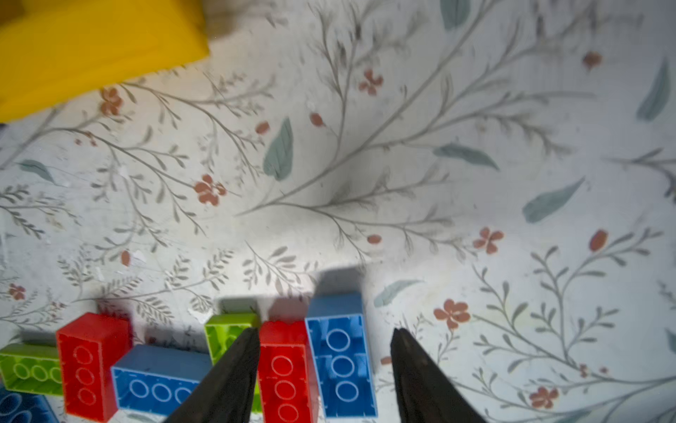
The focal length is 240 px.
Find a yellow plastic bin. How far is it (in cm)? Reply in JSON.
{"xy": [74, 46], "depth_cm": 9.9}
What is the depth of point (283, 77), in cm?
12.9
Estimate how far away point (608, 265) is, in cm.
12.9
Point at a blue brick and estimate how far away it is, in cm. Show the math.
Location: (334, 320)
Edge pixels: (314, 361), (369, 353)
Size in the image = sqrt((369 - 314)**2 + (361 - 353)**2) = 56 px
Real size ~ 3.2 cm
Distance from the camera = focal length * real size / size in the image = 240 * 3.2 / 56 = 13.7 cm
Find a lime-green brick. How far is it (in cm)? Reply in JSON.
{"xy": [224, 326], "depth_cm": 15.6}
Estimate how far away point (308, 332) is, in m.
0.13
